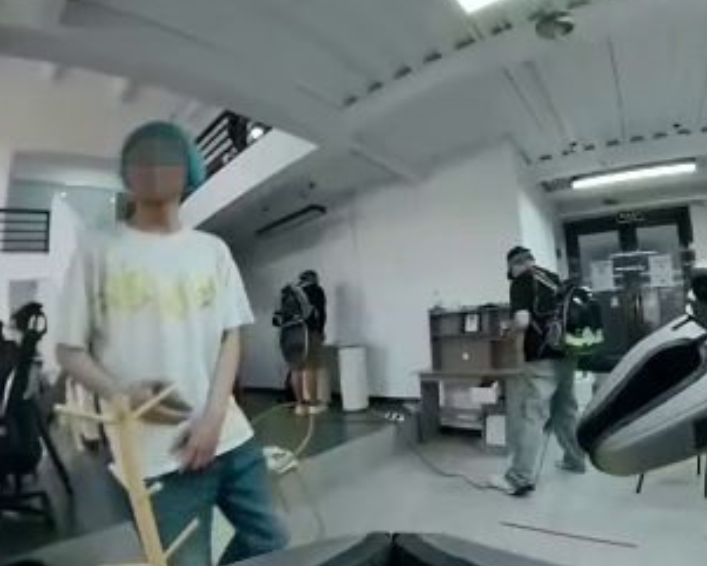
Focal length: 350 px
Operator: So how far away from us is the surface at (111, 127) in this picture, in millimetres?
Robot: 6222 millimetres.
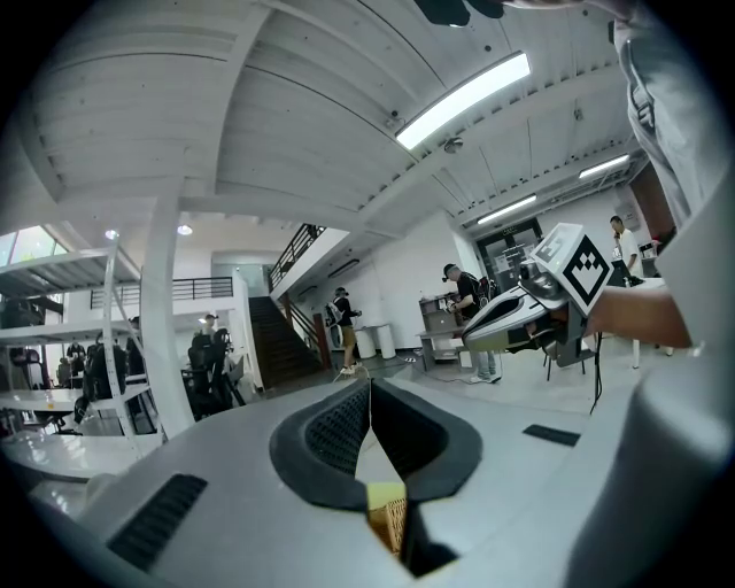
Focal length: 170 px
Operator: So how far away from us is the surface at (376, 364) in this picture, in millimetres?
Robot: 3349 millimetres.
